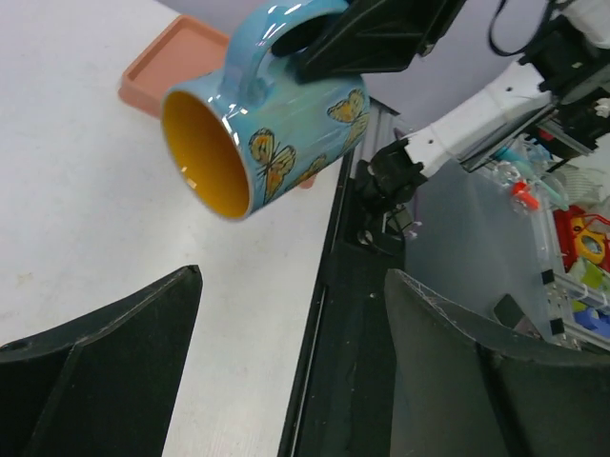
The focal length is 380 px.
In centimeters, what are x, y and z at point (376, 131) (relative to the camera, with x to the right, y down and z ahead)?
(16.3, -22.2, 82.4)

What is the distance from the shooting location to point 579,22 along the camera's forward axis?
0.418 m

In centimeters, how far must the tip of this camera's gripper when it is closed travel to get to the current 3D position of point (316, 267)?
45.0

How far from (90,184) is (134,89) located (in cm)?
16.7

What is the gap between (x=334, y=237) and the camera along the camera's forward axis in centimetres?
63.7

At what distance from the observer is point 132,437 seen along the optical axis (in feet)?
0.304

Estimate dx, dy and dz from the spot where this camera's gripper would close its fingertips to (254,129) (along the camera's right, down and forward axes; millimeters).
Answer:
(-19, -67, 32)

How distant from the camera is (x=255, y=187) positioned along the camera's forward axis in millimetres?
190

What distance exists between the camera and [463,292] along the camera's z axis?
0.707m

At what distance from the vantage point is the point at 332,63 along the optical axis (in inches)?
7.94

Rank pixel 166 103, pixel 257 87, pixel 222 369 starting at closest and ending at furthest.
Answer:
pixel 257 87 < pixel 166 103 < pixel 222 369

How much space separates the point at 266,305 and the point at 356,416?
19.6cm

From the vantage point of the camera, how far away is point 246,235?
56.9cm

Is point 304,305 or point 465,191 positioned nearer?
point 304,305

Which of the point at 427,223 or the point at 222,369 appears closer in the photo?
the point at 222,369

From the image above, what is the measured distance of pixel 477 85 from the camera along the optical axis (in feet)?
2.568

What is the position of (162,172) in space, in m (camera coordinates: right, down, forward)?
(-0.210, -0.090, 0.557)

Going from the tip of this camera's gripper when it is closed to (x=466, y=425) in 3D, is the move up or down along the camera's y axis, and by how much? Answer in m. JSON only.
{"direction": "down", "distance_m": 0.021}

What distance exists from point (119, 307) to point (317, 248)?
1.701ft

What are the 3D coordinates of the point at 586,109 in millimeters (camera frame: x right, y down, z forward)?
(918, -401, 1199)

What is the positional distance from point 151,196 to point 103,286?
0.470ft

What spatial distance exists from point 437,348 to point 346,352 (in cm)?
48.5

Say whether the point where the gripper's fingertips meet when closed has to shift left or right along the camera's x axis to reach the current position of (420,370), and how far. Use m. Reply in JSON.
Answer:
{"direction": "right", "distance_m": 0.037}

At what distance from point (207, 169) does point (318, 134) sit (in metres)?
0.071

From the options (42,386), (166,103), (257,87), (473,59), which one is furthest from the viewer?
(473,59)

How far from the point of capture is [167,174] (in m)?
0.559
